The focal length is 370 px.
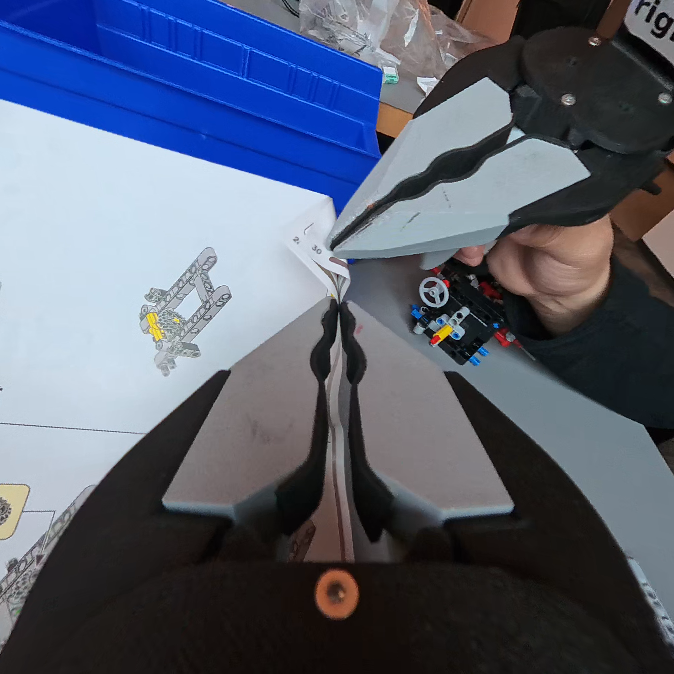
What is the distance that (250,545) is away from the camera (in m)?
0.058

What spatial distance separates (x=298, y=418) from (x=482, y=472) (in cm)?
3.9

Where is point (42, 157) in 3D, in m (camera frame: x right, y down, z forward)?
(-0.116, -0.071, 0.147)

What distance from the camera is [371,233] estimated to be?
0.134 metres

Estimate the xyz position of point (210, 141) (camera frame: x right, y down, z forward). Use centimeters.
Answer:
(-8.2, -12.8, 24.0)

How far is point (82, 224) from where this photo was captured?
156 mm

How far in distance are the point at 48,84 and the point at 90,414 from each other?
0.632ft

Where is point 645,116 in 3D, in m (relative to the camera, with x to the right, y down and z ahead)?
(0.124, -0.089, 0.147)

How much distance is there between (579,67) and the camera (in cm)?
15.4

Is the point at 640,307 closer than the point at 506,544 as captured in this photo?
No

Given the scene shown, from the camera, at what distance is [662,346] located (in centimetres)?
27.0

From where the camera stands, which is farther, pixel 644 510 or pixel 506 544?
pixel 644 510

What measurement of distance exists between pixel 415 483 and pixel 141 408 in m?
0.166

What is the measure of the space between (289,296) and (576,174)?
127mm

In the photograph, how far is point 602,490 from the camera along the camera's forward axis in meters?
0.263

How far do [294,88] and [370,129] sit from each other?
0.298 feet

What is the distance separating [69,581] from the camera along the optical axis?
0.181ft

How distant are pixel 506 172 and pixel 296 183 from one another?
6.43 inches

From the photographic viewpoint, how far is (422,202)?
133 millimetres

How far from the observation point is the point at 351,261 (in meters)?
0.325
